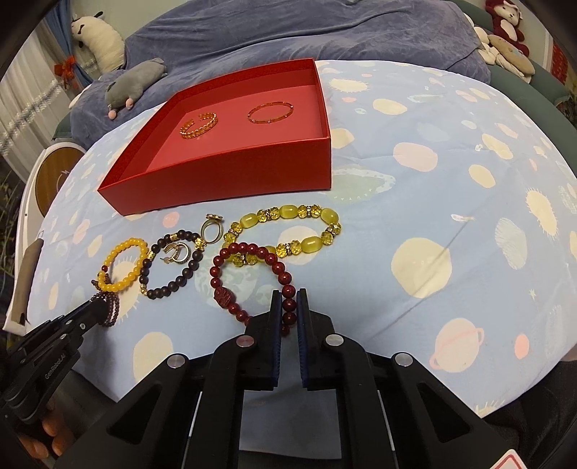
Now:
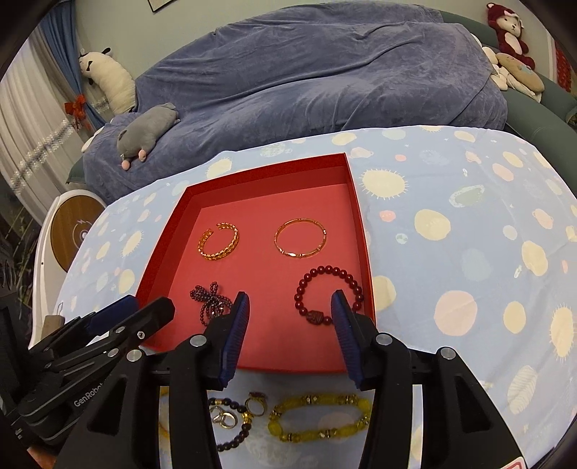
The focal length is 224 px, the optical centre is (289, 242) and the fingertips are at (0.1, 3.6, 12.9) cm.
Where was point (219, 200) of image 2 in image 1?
[202, 104]
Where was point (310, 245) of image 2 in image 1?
[279, 115]
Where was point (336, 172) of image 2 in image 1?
[305, 74]
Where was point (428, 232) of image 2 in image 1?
[385, 110]
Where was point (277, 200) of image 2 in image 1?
[253, 97]
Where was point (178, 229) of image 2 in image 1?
[161, 124]
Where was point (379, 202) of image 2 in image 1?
[342, 93]
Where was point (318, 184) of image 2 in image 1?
[290, 85]
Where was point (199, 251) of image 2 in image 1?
[180, 133]
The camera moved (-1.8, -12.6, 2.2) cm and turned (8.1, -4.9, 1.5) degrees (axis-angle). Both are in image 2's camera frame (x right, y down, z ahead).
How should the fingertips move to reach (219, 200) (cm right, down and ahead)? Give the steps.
In image 1: (202, 104)
Lens distortion: too large to triangulate
Depth by eye: about 33.5 cm
Right of the camera: about -11.0 cm
Down from the camera: about -6.6 cm
Offset = (right, down, depth) - fingertips = (-11.0, -6.6, 33.5) - (0.1, 3.6, 12.9) = (-11.1, -10.2, 20.6) cm
Would the fingertips close on that exact spot? no
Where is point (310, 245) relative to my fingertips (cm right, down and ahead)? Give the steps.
In image 1: (279, 115)
Lens distortion: too large to triangulate
Depth by eye: about 24.8 cm
Right of the camera = (x - centre x) * depth / focal length = (310 - 289) * 24.8 / 224 = 2.3 cm
Down from the camera = (y - centre y) * depth / focal length = (245 - 242) * 24.8 / 224 = 0.3 cm
Offset = (right, down, depth) - fingertips = (2.3, 0.3, 24.8) - (0.1, 3.6, 12.9) = (2.2, -3.3, 11.9) cm
Would the fingertips close on that exact spot? no
